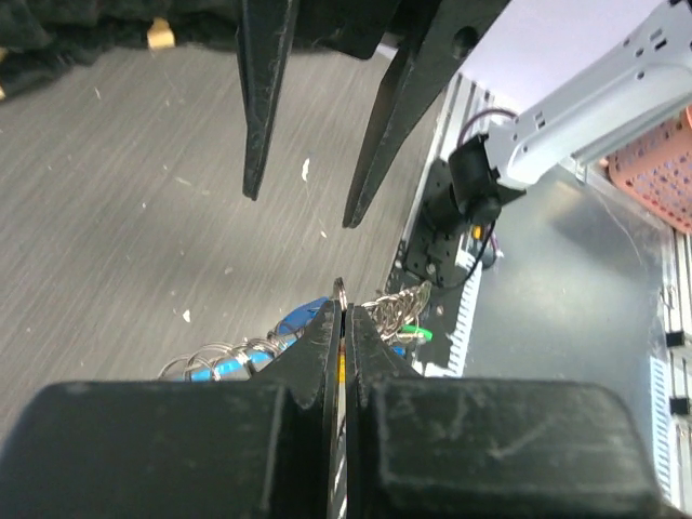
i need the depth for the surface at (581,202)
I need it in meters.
0.751 meters.
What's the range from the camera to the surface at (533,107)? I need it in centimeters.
42.1 centimeters.
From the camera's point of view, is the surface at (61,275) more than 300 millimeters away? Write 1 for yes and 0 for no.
1
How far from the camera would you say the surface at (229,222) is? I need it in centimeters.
47.9 centimeters.
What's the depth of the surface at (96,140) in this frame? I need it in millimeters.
452 millimeters.
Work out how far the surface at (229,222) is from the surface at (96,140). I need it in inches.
6.5 inches.
